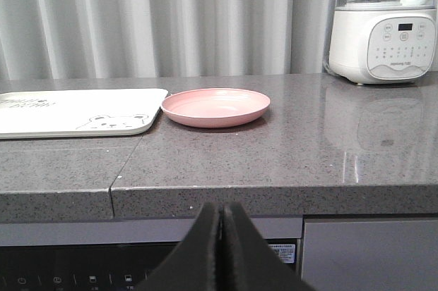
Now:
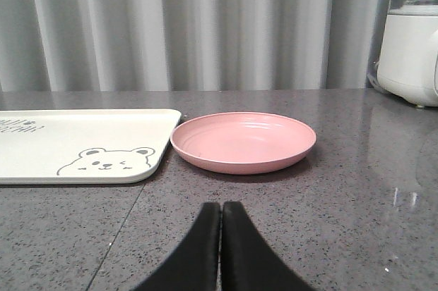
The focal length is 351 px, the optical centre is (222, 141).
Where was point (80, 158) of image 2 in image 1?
[90, 121]
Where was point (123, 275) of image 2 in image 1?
[134, 178]
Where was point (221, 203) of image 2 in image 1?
[198, 144]
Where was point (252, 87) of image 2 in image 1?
[228, 73]
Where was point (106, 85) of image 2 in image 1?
[102, 74]
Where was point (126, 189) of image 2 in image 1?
[129, 138]
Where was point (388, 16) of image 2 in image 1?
[335, 12]
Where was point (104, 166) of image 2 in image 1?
[110, 126]
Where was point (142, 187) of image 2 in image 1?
[141, 137]
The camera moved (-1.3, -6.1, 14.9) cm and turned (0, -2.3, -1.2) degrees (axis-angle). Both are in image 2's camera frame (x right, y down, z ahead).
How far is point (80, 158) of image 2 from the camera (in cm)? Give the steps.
Same point in image 1: (90, 121)
Lens distortion: small
Corrected for the turn = (90, 121) rotated by (0, 2.3, 1.2) degrees = (106, 119)
Shift in y = 119 - 158 = -39 px
Pixels from centre = 119 - 141 = -22 px
Depth = (focal length * move down - pixels from centre * move ahead) / shift = (351 * (-6.1) - (-22) * 14.9) / (-39) = (-2141.1 - (-327.8)) / (-39) = -1813.3 / (-39) = 46.5 cm
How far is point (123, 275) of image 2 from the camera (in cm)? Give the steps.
Same point in image 1: (134, 178)
Lens distortion: small
Corrected for the turn = (134, 178) rotated by (0, 2.3, 1.2) degrees = (148, 176)
Shift in y = 176 - 275 = -99 px
Pixels from centre = 176 - 141 = 35 px
Depth = (focal length * move down - pixels from centre * move ahead) / shift = (351 * (-6.1) - 35 * 14.9) / (-99) = (-2141.1 - 521.5) / (-99) = -2662.6 / (-99) = 26.9 cm
